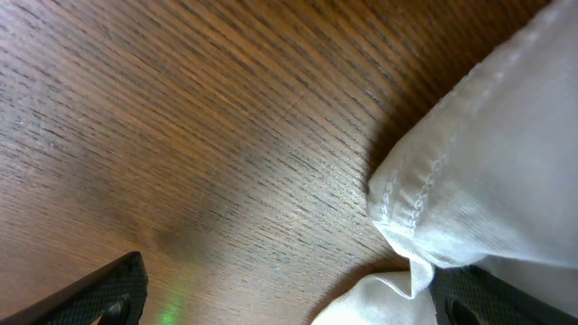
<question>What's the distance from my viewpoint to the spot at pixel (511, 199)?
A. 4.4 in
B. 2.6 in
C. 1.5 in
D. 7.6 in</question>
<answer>B. 2.6 in</answer>
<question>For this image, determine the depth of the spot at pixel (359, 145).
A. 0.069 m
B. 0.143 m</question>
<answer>A. 0.069 m</answer>
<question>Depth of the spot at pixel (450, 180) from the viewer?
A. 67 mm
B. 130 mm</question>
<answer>A. 67 mm</answer>
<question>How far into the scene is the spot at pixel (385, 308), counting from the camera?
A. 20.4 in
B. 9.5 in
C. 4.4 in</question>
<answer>C. 4.4 in</answer>
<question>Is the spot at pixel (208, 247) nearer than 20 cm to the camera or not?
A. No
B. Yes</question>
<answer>B. Yes</answer>
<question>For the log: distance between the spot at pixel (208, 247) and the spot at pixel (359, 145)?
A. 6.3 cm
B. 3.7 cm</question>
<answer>A. 6.3 cm</answer>
